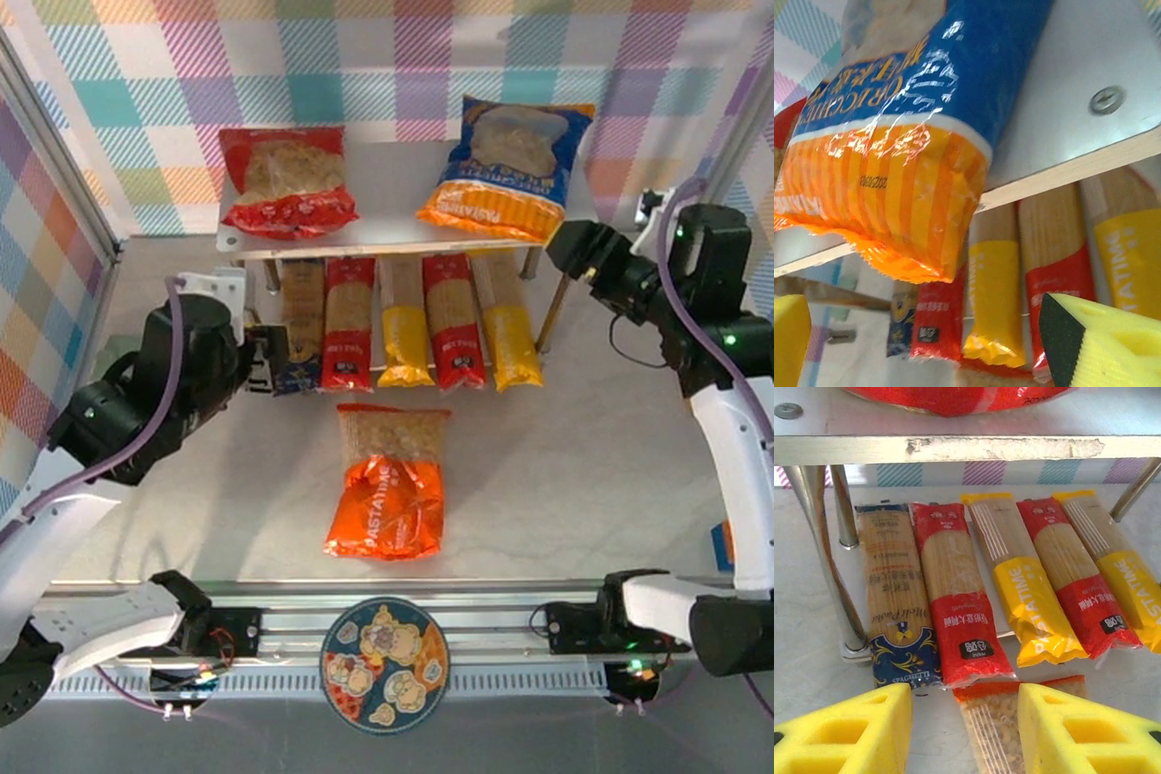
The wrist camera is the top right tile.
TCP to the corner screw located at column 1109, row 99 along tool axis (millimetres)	54
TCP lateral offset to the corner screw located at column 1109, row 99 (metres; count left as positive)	-0.07
